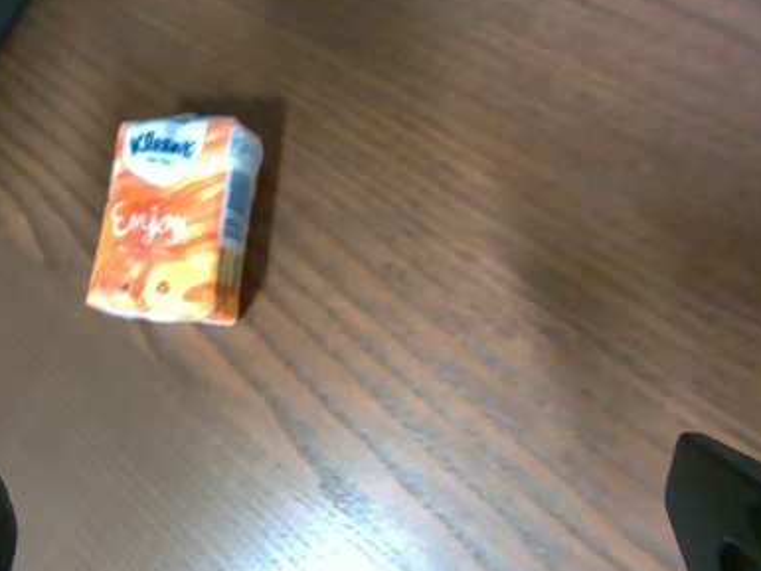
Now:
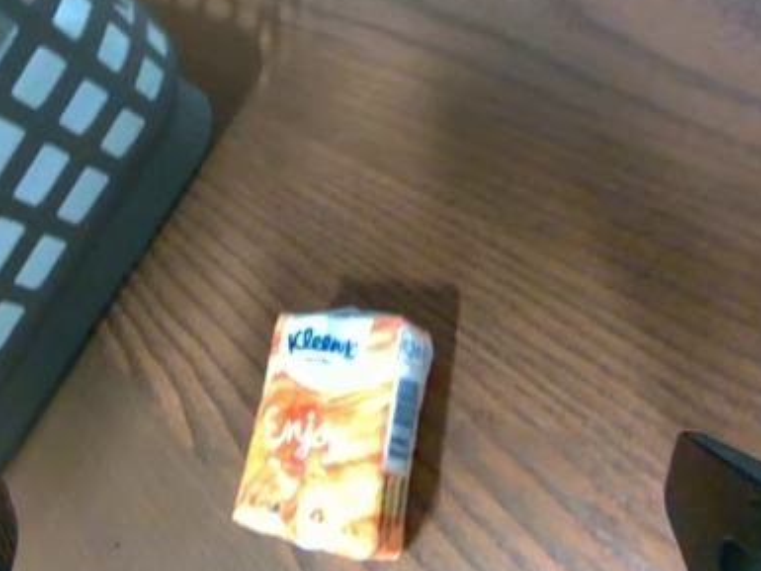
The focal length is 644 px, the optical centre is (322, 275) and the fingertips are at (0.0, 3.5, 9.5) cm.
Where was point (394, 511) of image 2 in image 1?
[230, 281]
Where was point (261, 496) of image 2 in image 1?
[112, 279]
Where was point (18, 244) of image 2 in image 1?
out of view
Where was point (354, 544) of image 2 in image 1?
[195, 308]
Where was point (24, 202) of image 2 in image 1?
out of view
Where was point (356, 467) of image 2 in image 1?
[196, 246]
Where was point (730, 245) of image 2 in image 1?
[498, 53]
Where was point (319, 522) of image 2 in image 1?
[164, 293]
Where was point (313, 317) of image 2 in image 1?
[153, 123]
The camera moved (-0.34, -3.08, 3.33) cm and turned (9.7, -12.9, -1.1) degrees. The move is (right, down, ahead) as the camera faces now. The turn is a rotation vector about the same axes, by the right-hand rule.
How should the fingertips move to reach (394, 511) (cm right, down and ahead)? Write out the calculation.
In image 1: (230, 281)
Lens distortion: small
With the camera's turn undone = (230, 281) rotated by (-9.7, 12.9, 1.1) degrees = (375, 391)
Parallax in y = 391 - 511 = -120 px
Pixels from centre = 391 - 275 = 116 px
Depth = (focal length * move down - pixels from centre * move ahead) / parallax = (644 * (-3.08) - 116 * 3.33) / (-120) = (-1983.52 - 386.28) / (-120) = -2369.8 / (-120) = 19.7 cm
Right of the camera = (x - centre x) * depth / focal length = (394 - 322) * 19.7 / 644 = 2.2 cm
Down from the camera = (y - centre y) * depth / focal length = (511 - 275) * 19.7 / 644 = 7.2 cm
From the fingertips = (right, down, depth) - fingertips = (2.2, 7.2, 19.7) - (0.0, 3.5, 9.5) = (2.2, 3.7, 10.2) cm
Would the fingertips close on that exact spot? no
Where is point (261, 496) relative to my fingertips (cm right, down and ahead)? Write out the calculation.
In image 1: (112, 279)
Lens distortion: small
With the camera's turn undone = (112, 279) rotated by (-9.7, 12.9, 1.1) degrees = (261, 384)
Parallax in y = 384 - 496 = -112 px
Pixels from centre = 384 - 275 = 109 px
Depth = (focal length * move down - pixels from centre * move ahead) / parallax = (644 * (-3.08) - 109 * 3.33) / (-112) = (-1983.52 - 362.97) / (-112) = -2346.49 / (-112) = 21.0 cm
Right of the camera = (x - centre x) * depth / focal length = (261 - 322) * 21.0 / 644 = -2.0 cm
Down from the camera = (y - centre y) * depth / focal length = (496 - 275) * 21.0 / 644 = 7.2 cm
From the fingertips = (right, down, depth) - fingertips = (-2.0, 7.2, 21.0) - (0.0, 3.5, 9.5) = (-2.0, 3.7, 11.5) cm
Would the fingertips close on that exact spot? no
